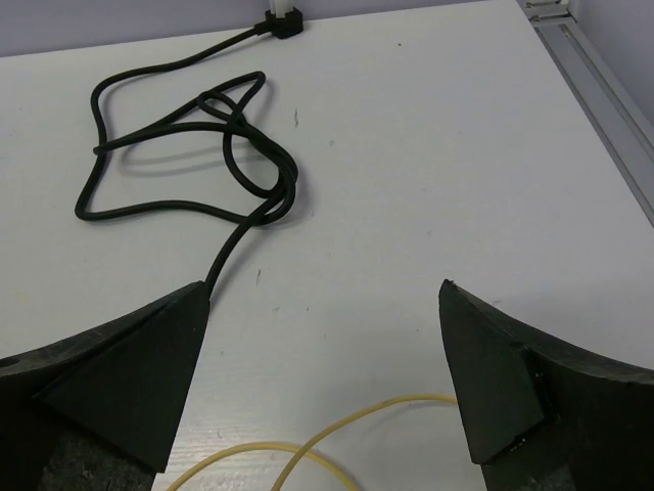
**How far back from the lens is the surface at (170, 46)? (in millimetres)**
447 mm

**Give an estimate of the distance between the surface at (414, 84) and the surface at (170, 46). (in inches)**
11.0 in

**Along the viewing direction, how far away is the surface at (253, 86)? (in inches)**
14.3 in

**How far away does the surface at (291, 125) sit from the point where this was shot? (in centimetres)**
35.7 cm

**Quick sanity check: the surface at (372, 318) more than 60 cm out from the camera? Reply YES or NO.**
NO

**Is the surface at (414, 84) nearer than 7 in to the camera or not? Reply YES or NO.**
NO

